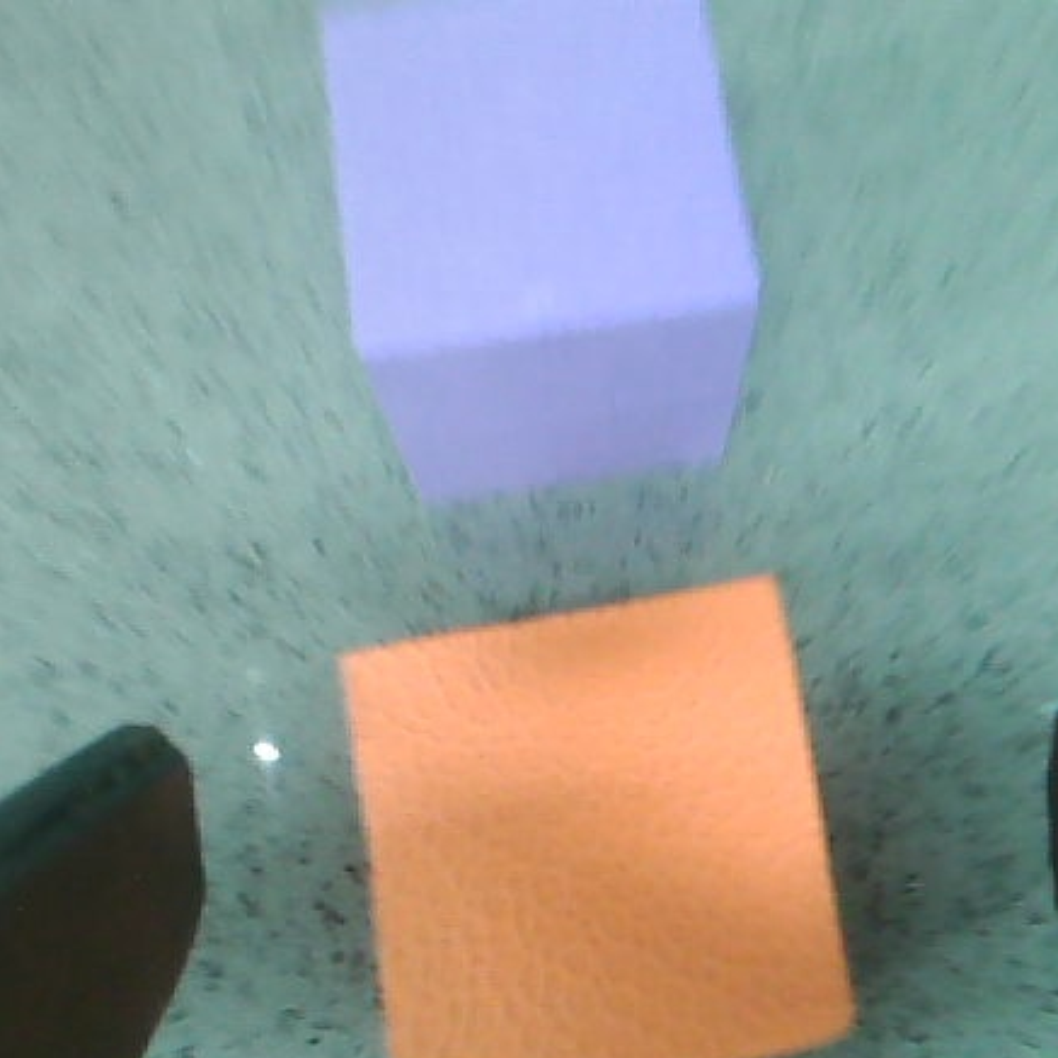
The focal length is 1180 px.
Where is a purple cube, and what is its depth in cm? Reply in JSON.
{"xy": [545, 231], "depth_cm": 18.3}
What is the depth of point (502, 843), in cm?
15.3
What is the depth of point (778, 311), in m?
0.247
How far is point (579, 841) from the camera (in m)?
0.153
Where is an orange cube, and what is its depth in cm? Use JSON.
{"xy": [594, 848], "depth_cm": 15.2}
